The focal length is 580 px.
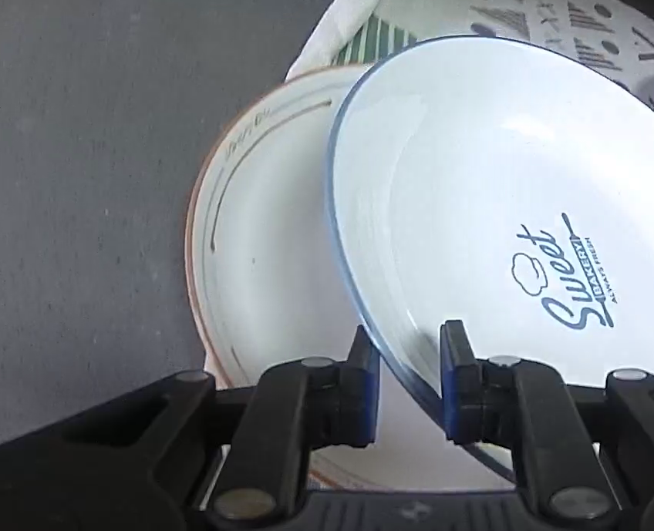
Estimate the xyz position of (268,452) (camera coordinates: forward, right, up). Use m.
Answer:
(0.076, -0.009, -0.026)

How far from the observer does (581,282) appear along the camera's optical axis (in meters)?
0.195

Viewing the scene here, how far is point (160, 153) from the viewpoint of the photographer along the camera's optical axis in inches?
9.64

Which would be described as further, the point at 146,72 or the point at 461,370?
the point at 146,72

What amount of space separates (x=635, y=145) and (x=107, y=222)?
0.733 ft

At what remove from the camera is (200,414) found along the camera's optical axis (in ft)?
0.301

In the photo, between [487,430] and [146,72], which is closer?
[487,430]

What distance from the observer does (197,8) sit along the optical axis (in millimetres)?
285

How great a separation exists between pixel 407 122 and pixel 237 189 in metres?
0.071

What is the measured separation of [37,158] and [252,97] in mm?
109

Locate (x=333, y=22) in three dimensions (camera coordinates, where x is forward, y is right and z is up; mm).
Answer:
(272, 1, 122)

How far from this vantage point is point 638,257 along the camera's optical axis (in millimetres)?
206

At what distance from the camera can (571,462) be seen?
68 millimetres

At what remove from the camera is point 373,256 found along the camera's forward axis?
168mm

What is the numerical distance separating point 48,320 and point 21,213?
0.048 m

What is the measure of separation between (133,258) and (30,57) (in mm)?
121

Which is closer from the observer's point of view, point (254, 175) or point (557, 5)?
point (254, 175)

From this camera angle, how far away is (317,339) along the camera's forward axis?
21.7 centimetres

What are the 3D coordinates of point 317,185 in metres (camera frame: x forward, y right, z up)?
(0.242, -0.004, 0.034)

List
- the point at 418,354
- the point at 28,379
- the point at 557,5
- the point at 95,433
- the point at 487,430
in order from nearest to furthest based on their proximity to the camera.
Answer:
the point at 95,433
the point at 487,430
the point at 418,354
the point at 28,379
the point at 557,5

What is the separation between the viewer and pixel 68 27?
257 millimetres

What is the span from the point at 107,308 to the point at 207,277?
0.164ft

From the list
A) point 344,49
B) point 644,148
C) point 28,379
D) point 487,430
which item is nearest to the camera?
point 487,430
